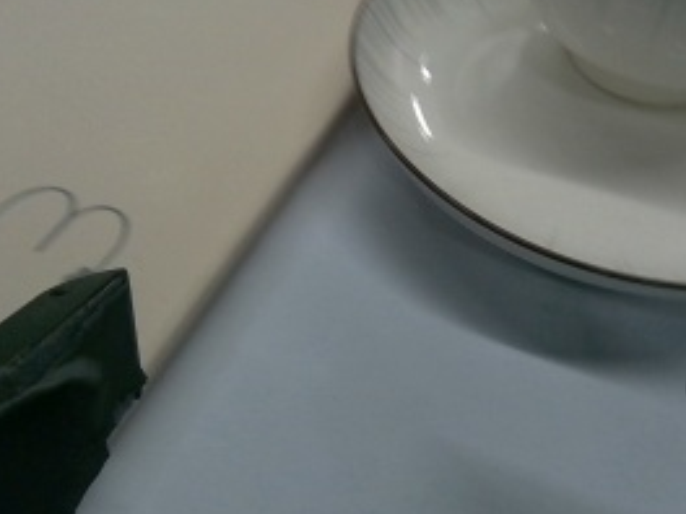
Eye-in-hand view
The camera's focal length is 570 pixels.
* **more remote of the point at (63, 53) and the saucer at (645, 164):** the point at (63, 53)
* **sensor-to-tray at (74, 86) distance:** 8.9 inches
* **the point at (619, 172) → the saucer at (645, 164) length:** 0.4 inches
